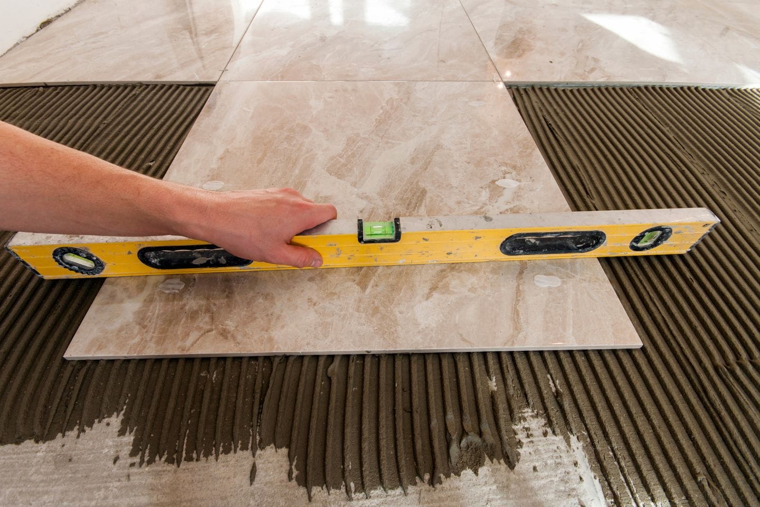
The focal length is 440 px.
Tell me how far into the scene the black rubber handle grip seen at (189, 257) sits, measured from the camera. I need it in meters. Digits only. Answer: 0.49
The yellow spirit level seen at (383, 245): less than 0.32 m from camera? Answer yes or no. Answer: no
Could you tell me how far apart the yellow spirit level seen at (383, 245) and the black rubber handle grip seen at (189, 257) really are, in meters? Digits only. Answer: 0.21
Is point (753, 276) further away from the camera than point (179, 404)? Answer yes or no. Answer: yes
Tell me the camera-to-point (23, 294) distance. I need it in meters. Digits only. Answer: 0.52
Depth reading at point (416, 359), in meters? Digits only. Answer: 0.47
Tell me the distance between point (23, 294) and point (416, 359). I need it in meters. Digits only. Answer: 0.46
